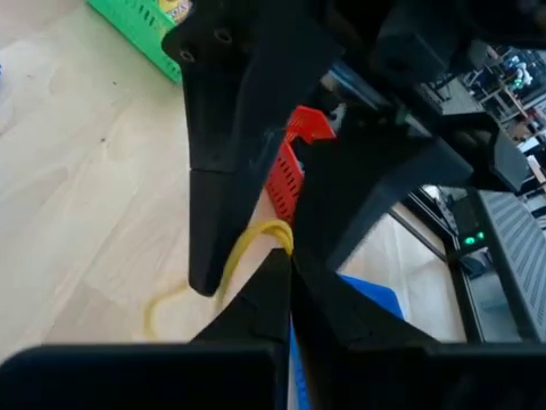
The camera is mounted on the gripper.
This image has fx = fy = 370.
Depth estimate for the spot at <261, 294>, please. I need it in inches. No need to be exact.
3 in.
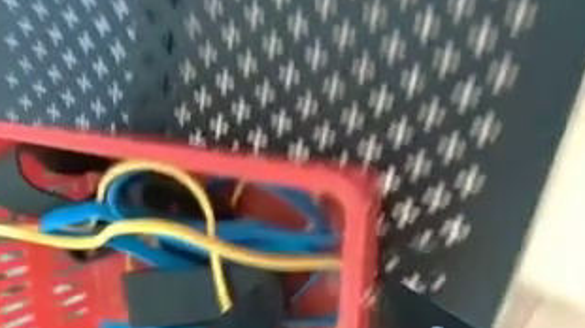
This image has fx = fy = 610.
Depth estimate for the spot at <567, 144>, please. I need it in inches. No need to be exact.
12 in.
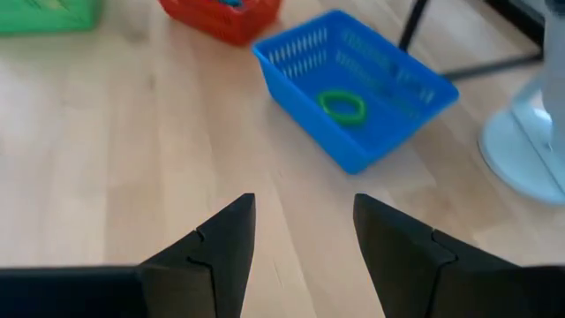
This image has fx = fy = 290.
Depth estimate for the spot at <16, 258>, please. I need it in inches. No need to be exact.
8 in.
